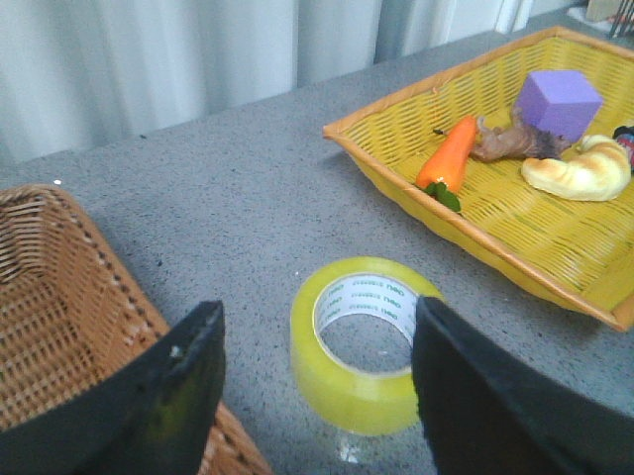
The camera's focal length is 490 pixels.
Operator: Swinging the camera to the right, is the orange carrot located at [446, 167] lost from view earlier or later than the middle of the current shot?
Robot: later
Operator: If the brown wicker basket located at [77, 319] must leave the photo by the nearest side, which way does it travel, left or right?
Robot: left
